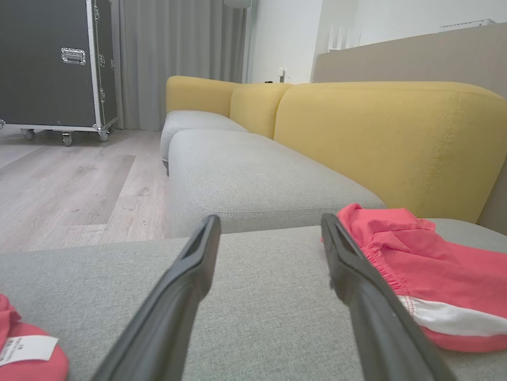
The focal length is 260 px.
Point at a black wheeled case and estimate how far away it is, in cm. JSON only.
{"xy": [44, 37], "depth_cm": 174.6}
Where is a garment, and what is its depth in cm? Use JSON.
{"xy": [488, 299], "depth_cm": 25.2}
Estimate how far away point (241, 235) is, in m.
0.39
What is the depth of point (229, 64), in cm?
325.7
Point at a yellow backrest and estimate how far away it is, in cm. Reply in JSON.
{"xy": [413, 136], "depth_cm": 71.1}
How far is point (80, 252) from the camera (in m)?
0.31
